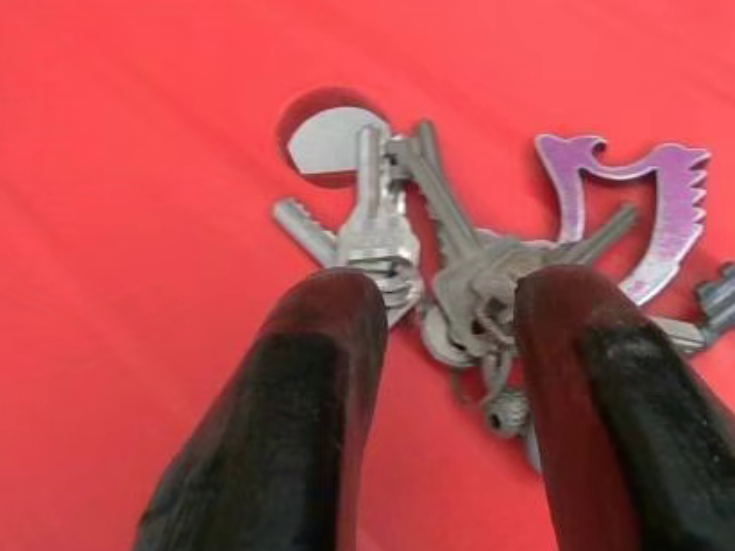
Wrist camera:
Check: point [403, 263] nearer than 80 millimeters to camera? nope
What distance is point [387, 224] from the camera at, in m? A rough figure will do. 0.18 meters
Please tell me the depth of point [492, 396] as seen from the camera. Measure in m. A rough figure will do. 0.15 meters
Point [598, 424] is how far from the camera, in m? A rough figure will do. 0.06 meters
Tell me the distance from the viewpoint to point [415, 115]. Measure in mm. 184 millimeters
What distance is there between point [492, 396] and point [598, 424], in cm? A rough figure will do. 9 centimeters
